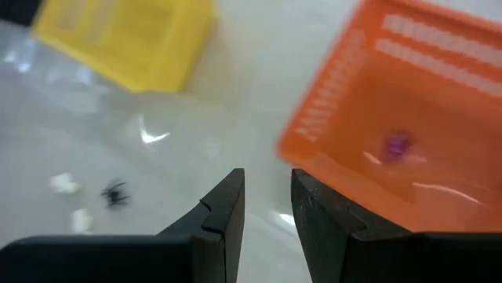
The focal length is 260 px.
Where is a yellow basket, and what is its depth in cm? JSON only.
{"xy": [136, 38], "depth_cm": 27.0}
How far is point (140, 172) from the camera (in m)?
0.255
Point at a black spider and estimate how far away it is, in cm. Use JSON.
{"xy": [112, 192], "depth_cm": 26.3}
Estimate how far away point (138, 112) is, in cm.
26.3
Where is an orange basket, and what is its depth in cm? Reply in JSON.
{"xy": [393, 134], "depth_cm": 18.4}
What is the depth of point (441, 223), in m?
0.170
